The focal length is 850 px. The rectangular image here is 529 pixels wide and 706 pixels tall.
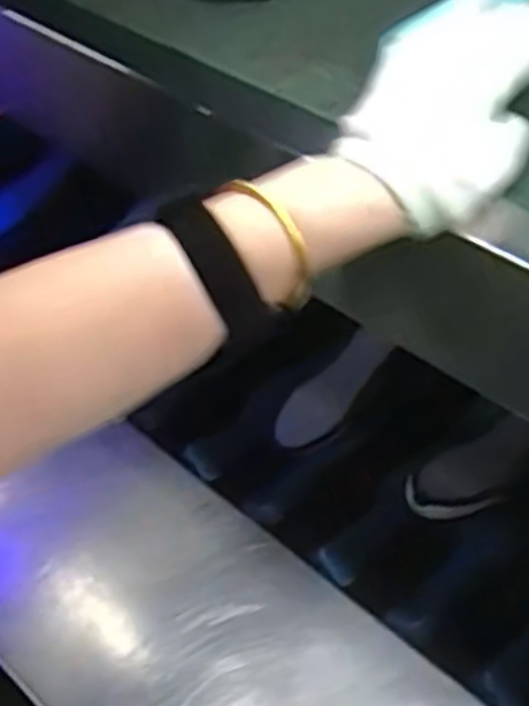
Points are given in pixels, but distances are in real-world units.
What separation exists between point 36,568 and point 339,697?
0.29m

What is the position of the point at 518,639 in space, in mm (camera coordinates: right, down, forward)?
(227, 257, 734)

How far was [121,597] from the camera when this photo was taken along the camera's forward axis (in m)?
0.74

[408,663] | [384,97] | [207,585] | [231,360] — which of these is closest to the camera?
[384,97]

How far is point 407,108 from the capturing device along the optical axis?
0.42 m

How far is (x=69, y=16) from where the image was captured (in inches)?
23.91

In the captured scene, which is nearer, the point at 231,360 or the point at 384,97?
the point at 384,97

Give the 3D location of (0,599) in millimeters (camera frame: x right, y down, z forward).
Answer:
(-225, 213, 748)

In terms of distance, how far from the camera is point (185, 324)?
37.7 cm

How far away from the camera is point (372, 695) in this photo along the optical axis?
656 mm

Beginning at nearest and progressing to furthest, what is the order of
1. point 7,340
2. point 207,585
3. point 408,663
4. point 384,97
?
point 7,340
point 384,97
point 408,663
point 207,585

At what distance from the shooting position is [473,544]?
780 mm

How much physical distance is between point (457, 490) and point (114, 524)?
316 mm

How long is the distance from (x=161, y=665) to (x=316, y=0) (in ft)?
1.75

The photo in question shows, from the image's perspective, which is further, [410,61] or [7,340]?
[410,61]

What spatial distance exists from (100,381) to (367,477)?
0.51m

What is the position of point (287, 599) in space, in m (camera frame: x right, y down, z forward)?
(0.021, 0.211, 0.720)

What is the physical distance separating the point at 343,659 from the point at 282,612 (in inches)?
2.58

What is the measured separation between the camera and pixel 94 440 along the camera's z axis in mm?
848

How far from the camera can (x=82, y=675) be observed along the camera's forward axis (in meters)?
0.69

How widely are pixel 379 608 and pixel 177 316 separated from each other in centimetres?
49.1

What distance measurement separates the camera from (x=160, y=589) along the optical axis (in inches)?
29.42

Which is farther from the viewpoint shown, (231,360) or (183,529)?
(231,360)
